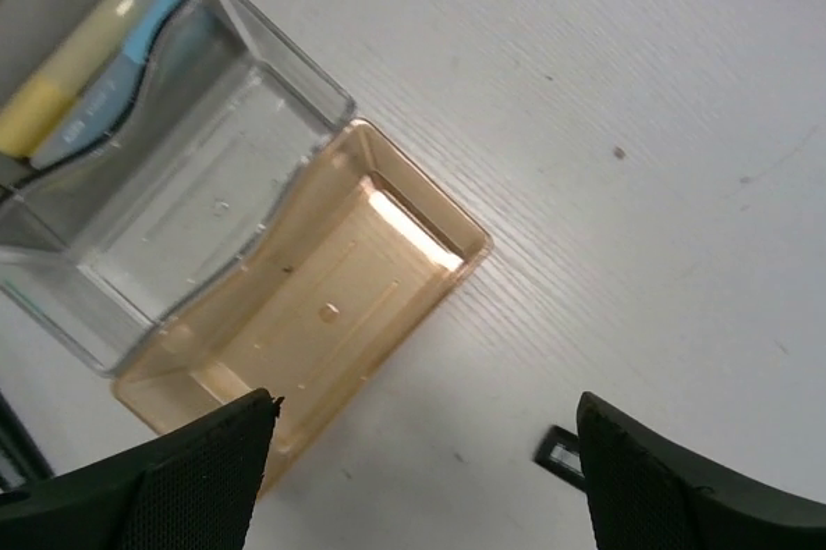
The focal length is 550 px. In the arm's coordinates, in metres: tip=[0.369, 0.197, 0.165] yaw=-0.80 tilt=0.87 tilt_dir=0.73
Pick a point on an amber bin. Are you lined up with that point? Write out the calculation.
Amber bin: pixel (300, 298)
Where the gripper would land if lowered straight down: (422, 367)
Gap right in the picture ≈ -0.066 m
Gap up in the picture ≈ 0.037 m
Picture right, in the arm's axes = (cos(yaw), sin(yaw)) = (cos(-0.80), sin(-0.80)) = (0.697, -0.717)
Picture up, in the arm's axes = (-sin(yaw), cos(yaw)) = (0.717, 0.697)
Move = gap right × picture right + gap up × picture up = -0.066 × (0.697, -0.717) + 0.037 × (0.717, 0.697) = (-0.019, 0.073) m
New position = tip + move = (0.369, 0.197) + (-0.019, 0.073) = (0.350, 0.270) m
Distance to move = √((-0.019)² + 0.073²) = 0.075 m
Lined up (within 0.02 m)? 0.075 ≥ 0.02, so no
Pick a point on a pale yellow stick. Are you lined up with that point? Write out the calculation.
Pale yellow stick: pixel (42, 110)
Where the gripper would land if lowered straight down: (422, 367)
Gap right in the picture ≈ -0.186 m
Gap up in the picture ≈ 0.127 m
Picture right, in the arm's axes = (cos(yaw), sin(yaw)) = (cos(-0.80), sin(-0.80)) = (0.697, -0.717)
Picture up, in the arm's axes = (-sin(yaw), cos(yaw)) = (0.717, 0.697)
Move = gap right × picture right + gap up × picture up = -0.186 × (0.697, -0.717) + 0.127 × (0.717, 0.697) = (-0.039, 0.222) m
New position = tip + move = (0.369, 0.197) + (-0.039, 0.222) = (0.330, 0.419) m
Distance to move = √((-0.039)² + 0.222²) = 0.225 m
Lined up (within 0.02 m)? 0.225 ≥ 0.02, so no
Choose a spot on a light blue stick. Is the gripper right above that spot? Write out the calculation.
Light blue stick: pixel (116, 82)
Where the gripper would land if lowered straight down: (422, 367)
Gap right in the picture ≈ -0.153 m
Gap up in the picture ≈ 0.143 m
Picture right, in the arm's axes = (cos(yaw), sin(yaw)) = (cos(-0.80), sin(-0.80)) = (0.697, -0.717)
Picture up, in the arm's axes = (-sin(yaw), cos(yaw)) = (0.717, 0.697)
Move = gap right × picture right + gap up × picture up = -0.153 × (0.697, -0.717) + 0.143 × (0.717, 0.697) = (-0.004, 0.209) m
New position = tip + move = (0.369, 0.197) + (-0.004, 0.209) = (0.365, 0.406) m
Distance to move = √((-0.004)² + 0.209²) = 0.209 m
Lined up (within 0.02 m)? 0.209 ≥ 0.02, so no
